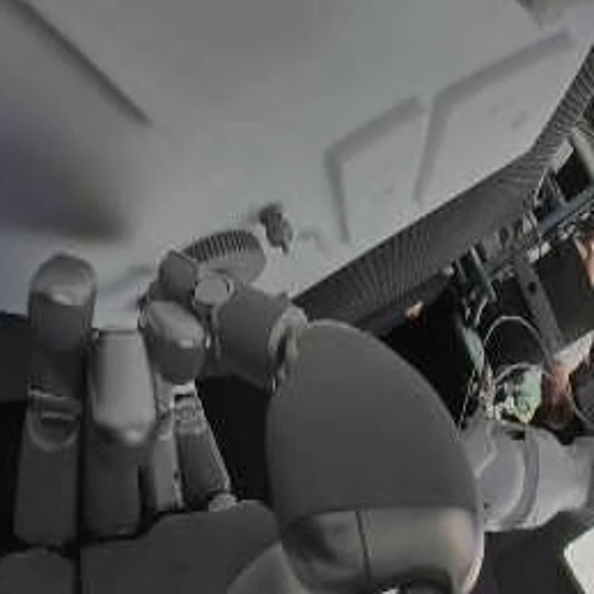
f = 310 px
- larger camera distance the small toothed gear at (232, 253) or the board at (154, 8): The small toothed gear
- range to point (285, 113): 107 mm
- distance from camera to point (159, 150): 93 mm
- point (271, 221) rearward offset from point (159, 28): 96 mm
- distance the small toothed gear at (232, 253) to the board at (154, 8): 106 mm
